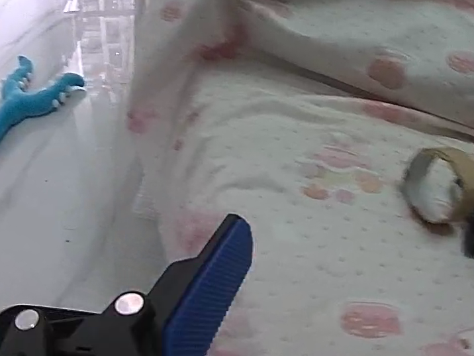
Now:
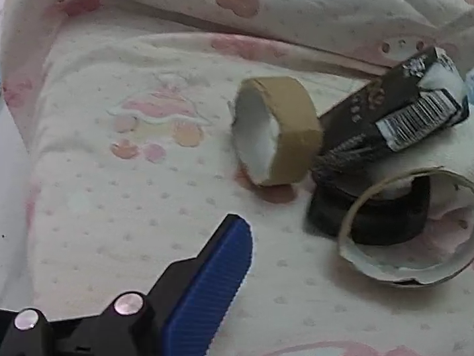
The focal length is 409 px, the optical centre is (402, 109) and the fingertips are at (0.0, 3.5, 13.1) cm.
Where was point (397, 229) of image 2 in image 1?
out of view
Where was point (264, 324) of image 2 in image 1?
[451, 314]
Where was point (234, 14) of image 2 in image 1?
[381, 85]
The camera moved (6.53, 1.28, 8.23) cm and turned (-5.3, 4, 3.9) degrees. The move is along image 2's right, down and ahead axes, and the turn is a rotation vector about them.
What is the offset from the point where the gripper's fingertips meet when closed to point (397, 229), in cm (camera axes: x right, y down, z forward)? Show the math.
In image 1: out of view, so can't triangulate
Depth ≈ 15.8 cm
Right of the camera ≈ -0.2 cm
Down from the camera ≈ 4.8 cm
Offset = (right, down, depth) - fingertips = (-0.2, 4.8, 15.8) - (0.0, 3.5, 13.1) = (-0.2, 1.3, 2.7) cm
Would the fingertips close on that exact spot? no
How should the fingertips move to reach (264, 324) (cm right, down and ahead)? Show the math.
In image 1: (451, 314)
Lens distortion: too large to triangulate
Depth ≈ 12.0 cm
Right of the camera ≈ -4.7 cm
Down from the camera ≈ 7.4 cm
Offset = (right, down, depth) - fingertips = (-4.7, 7.4, 12.0) - (0.0, 3.5, 13.1) = (-4.7, 3.9, -1.1) cm
Would the fingertips close on that exact spot? no
